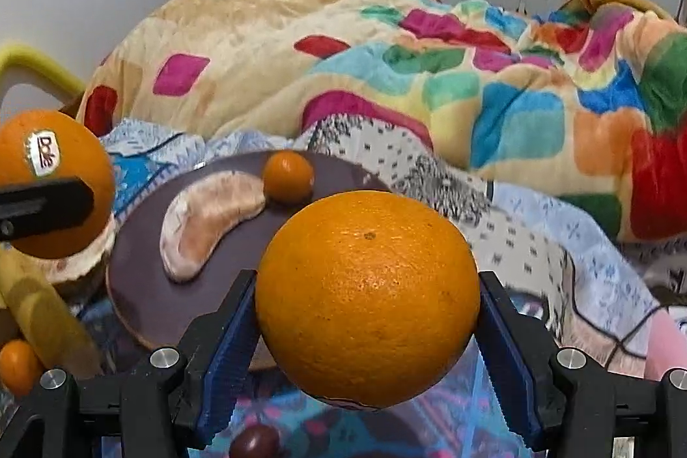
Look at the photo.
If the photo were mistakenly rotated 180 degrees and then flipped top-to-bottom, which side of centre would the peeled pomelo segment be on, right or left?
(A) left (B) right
B
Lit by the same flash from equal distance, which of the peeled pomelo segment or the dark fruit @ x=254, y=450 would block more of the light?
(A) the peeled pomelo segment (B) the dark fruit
A
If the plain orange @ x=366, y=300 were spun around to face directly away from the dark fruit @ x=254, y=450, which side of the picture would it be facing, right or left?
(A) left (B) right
B
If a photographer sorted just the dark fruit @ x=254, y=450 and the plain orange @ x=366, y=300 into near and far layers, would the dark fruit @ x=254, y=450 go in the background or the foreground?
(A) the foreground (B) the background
B
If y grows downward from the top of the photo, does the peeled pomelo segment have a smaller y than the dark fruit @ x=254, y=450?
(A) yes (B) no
A
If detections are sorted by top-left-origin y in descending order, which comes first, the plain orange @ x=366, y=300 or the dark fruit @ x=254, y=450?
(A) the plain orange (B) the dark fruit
B
